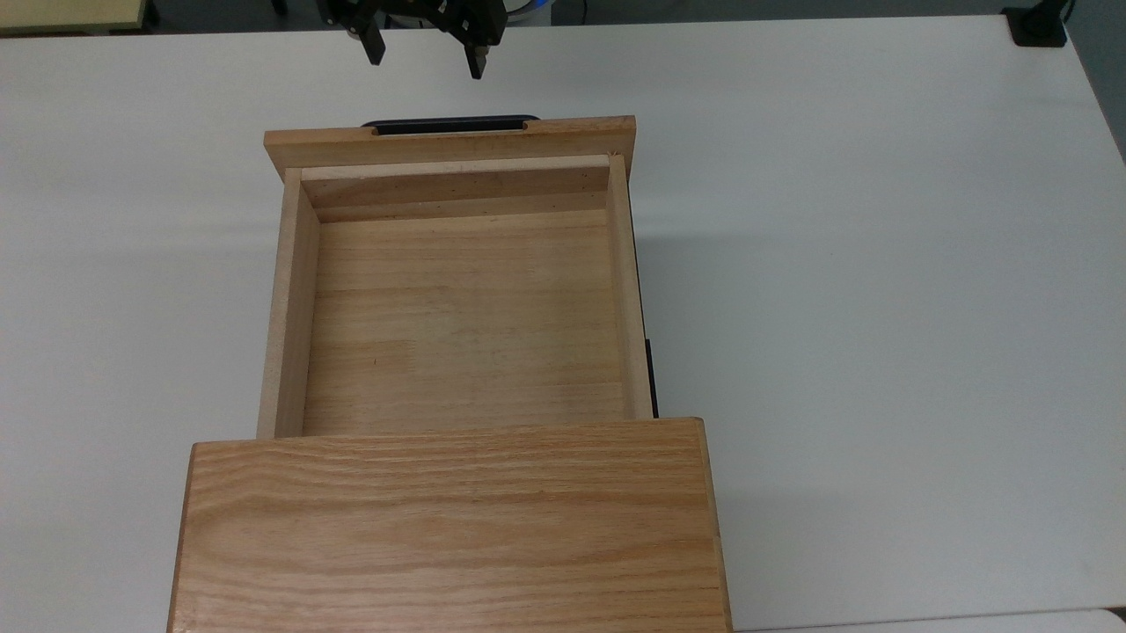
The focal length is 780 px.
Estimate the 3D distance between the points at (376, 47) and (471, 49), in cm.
9.5
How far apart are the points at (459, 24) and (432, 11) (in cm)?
2.5
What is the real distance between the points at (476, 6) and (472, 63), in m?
0.067
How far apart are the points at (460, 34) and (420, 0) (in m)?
0.043
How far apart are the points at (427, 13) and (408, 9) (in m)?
0.020
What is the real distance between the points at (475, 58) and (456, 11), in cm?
4.5
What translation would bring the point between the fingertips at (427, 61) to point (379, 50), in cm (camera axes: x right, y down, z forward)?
-4.3, -1.1, 0.3
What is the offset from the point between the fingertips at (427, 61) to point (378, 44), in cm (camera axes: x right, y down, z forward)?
-4.3, -1.5, -0.1
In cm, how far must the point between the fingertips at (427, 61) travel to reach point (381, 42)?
4.5
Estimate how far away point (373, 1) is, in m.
0.602
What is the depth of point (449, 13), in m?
0.619
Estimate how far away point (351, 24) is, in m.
0.642
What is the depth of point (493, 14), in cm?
62.3
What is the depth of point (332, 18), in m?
0.641
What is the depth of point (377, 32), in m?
0.675
